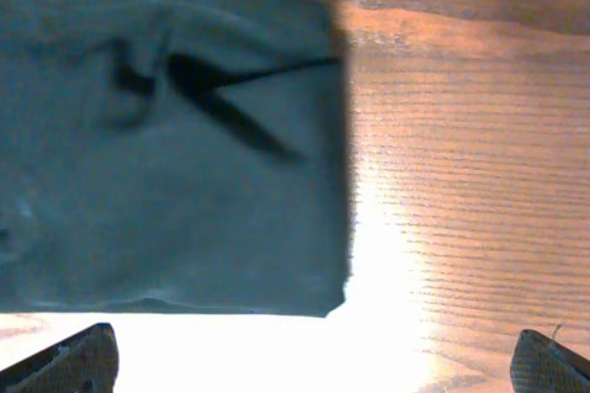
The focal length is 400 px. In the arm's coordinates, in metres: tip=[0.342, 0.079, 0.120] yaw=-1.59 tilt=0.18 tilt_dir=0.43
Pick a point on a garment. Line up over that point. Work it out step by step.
Garment: pixel (137, 191)
Spot straight below the gripper: (335, 214)
Gap right in the image ≈ -0.111 m
Gap up in the image ≈ 0.011 m
Image right, in the arm's axes = (cos(yaw), sin(yaw)) = (cos(-1.59), sin(-1.59)) = (-0.019, -1.000)
Image up, in the arm's axes = (-sin(yaw), cos(yaw)) = (1.000, -0.019)
Move = gap right × image right + gap up × image up = -0.111 × (-0.019, -1.000) + 0.011 × (1.000, -0.019) = (0.013, 0.111) m
New position = tip + move = (0.342, 0.079) + (0.013, 0.111) = (0.355, 0.190) m
Distance to move = √(0.013² + 0.111²) = 0.112 m
Lined up to begin with (within 0.02 m)? 0.112 ≥ 0.02, so no
